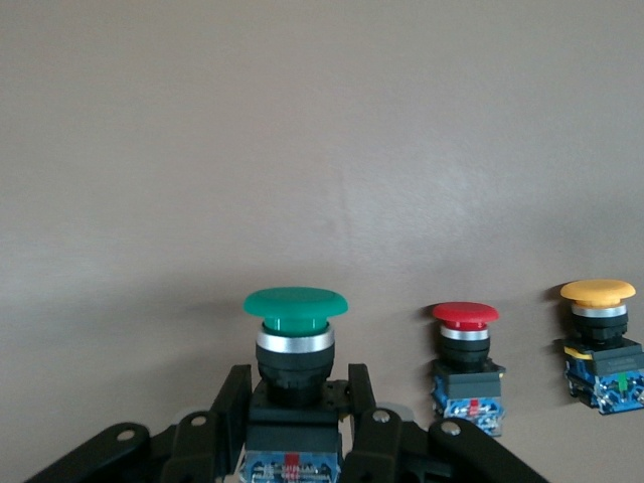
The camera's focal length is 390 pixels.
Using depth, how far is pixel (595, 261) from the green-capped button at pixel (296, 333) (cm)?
About 23.6 cm apart.

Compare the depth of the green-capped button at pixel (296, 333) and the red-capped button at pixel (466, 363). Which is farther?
The red-capped button lies farther out.

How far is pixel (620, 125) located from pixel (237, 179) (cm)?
Around 26.5 cm, point to point.

